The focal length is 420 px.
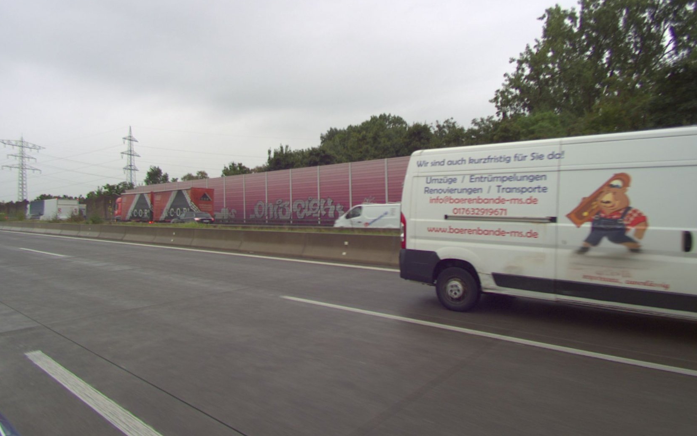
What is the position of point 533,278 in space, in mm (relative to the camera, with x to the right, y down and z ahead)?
(2427, 774, 5696)

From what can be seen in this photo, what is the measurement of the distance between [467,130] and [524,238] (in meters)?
32.2

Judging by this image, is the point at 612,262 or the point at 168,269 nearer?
the point at 612,262

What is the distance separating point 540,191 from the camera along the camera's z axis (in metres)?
5.64

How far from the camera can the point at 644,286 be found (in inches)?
197

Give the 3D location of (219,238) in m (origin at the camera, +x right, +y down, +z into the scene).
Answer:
(-5.39, 0.84, 17.31)

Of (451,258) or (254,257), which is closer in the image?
(451,258)

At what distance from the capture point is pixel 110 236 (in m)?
23.9

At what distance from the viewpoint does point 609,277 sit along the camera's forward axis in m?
5.21

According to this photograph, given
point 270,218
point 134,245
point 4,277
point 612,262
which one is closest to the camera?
point 612,262

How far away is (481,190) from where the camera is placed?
6175 mm

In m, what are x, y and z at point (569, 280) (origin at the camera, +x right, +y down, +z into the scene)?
(2.76, 0.76, 5.45)

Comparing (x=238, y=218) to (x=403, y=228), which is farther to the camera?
(x=238, y=218)

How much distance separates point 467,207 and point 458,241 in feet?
1.65

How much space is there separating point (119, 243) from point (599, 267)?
22.3m

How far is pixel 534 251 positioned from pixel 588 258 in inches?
24.5

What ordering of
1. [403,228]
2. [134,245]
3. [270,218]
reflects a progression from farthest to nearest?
1. [270,218]
2. [134,245]
3. [403,228]

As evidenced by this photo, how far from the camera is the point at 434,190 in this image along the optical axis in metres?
6.62

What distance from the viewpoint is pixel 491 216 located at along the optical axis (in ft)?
19.8

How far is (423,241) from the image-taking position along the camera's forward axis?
6683 millimetres

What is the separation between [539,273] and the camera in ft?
18.5

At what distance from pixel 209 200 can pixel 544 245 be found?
37038 mm

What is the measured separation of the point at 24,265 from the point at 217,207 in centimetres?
2720
